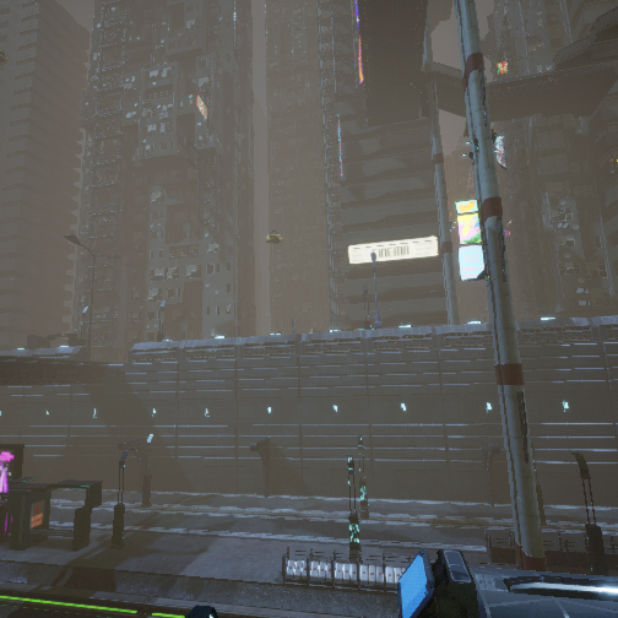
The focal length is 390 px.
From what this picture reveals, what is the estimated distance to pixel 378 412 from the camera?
110 feet

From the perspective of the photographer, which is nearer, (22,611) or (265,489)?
(22,611)

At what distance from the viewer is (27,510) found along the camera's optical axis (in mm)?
23483

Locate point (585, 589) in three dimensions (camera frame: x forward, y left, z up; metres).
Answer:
(9.55, -6.63, -6.75)

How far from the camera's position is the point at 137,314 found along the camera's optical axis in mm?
55653

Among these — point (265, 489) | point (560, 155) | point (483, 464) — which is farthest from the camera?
point (560, 155)

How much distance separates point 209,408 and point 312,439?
10149 millimetres

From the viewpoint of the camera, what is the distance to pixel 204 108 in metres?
55.8

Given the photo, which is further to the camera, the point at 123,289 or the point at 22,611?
the point at 123,289

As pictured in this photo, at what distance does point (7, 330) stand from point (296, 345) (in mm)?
52867

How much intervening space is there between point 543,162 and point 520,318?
2026cm

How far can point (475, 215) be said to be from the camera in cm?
2258

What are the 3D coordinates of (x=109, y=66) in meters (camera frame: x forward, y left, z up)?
(61.41, 31.44, 38.03)

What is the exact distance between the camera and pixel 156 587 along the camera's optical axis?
1955 cm

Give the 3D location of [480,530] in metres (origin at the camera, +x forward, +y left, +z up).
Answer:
(25.07, -10.83, -14.10)

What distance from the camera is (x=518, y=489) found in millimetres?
19652

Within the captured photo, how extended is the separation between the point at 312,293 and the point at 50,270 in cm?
4709

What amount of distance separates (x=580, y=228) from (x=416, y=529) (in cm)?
3790

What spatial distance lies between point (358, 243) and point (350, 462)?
31294 millimetres

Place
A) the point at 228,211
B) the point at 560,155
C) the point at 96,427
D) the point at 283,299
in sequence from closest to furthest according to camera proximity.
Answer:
the point at 96,427
the point at 560,155
the point at 228,211
the point at 283,299

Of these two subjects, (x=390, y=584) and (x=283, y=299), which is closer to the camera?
(x=390, y=584)

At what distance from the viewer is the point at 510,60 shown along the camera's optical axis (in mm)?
48197

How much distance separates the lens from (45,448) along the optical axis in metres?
38.8
